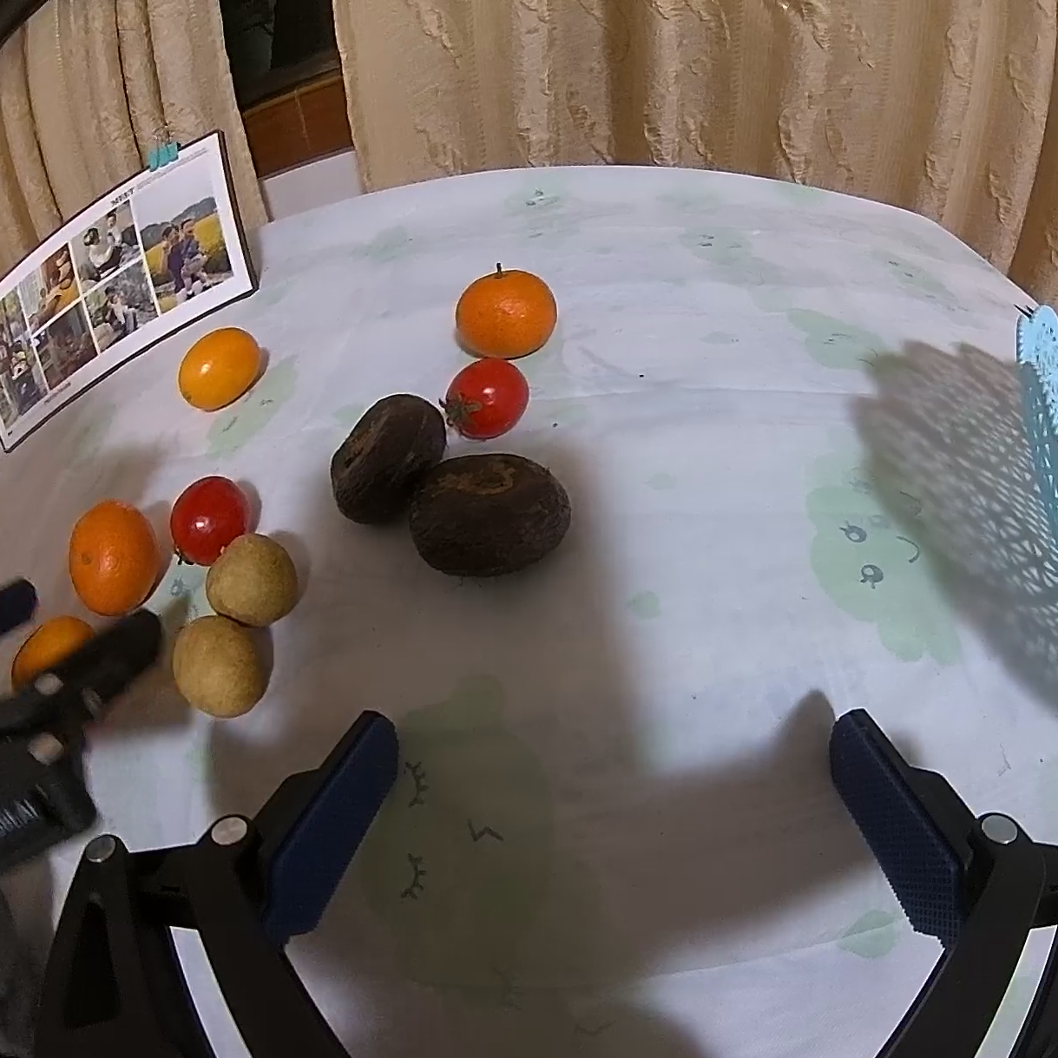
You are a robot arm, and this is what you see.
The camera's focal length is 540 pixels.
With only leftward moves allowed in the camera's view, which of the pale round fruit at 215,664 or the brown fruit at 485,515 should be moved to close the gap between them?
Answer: the brown fruit
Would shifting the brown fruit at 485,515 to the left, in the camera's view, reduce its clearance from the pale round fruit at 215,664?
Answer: yes
